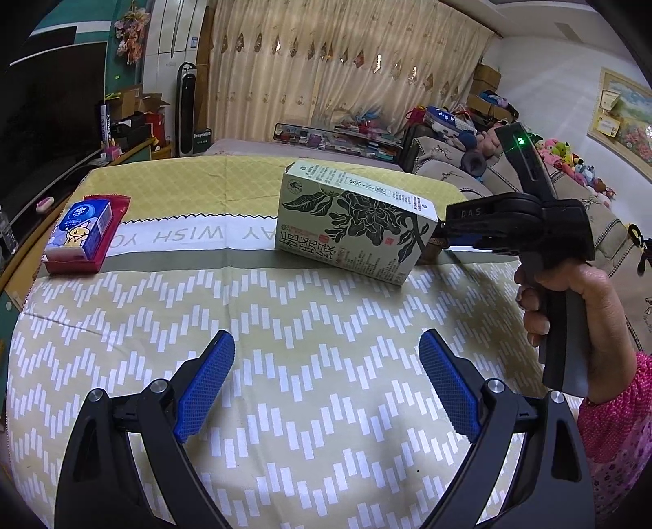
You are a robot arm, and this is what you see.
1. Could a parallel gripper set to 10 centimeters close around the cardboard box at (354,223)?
yes
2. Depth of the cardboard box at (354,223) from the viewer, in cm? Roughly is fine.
18 centimeters
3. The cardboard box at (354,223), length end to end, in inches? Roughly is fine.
5 inches
